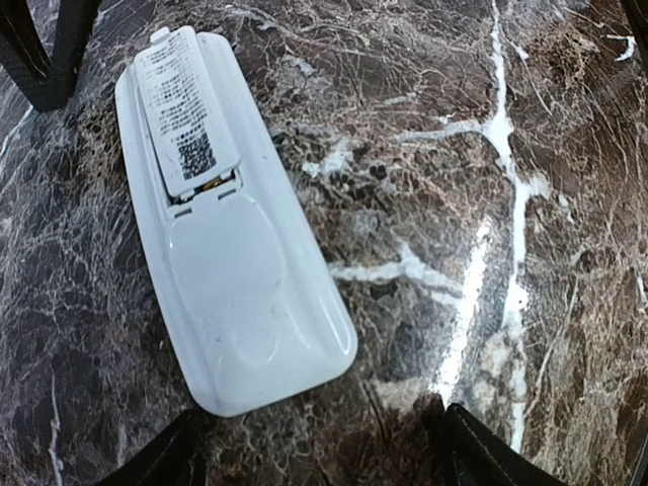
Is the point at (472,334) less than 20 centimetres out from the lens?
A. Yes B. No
A
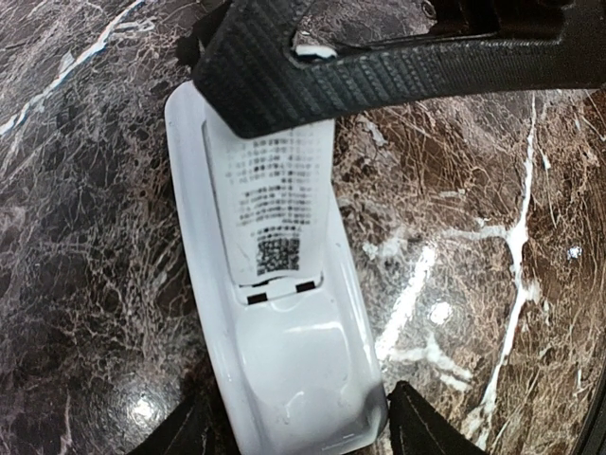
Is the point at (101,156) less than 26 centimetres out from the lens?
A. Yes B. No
A
